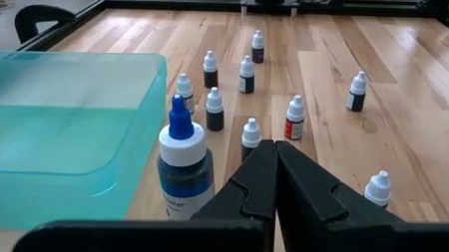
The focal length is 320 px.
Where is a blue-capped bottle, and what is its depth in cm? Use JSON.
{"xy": [186, 168], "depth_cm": 18.6}
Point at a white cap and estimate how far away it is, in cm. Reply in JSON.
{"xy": [379, 186], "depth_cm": 23.4}
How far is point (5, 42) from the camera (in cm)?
238.2
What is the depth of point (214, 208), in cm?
6.3
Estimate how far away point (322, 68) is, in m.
0.49
